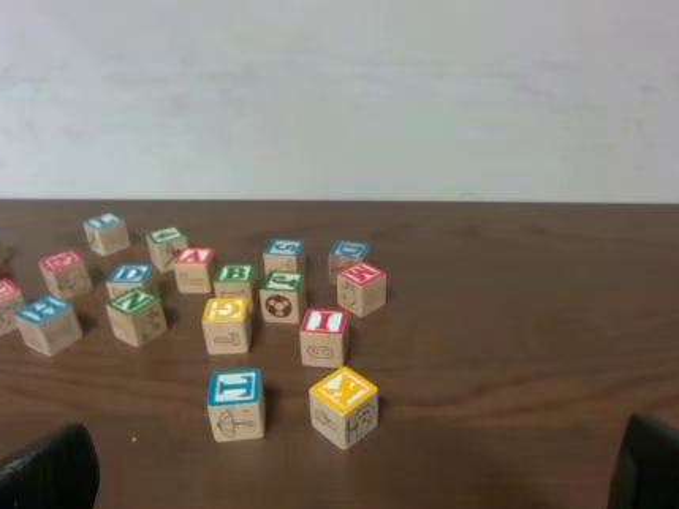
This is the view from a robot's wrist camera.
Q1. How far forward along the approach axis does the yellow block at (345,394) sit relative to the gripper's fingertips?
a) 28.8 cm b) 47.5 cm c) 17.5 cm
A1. c

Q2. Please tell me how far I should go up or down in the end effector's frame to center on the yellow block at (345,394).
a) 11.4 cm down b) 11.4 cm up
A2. a

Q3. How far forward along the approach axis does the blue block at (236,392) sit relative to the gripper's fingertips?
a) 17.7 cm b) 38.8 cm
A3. a

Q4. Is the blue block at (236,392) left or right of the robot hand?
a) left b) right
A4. a

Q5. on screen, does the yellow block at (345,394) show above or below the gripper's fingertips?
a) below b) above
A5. b

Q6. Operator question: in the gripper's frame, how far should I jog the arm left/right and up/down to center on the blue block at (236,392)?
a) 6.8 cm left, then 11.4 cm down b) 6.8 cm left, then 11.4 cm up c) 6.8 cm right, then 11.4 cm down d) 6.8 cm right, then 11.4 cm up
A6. a

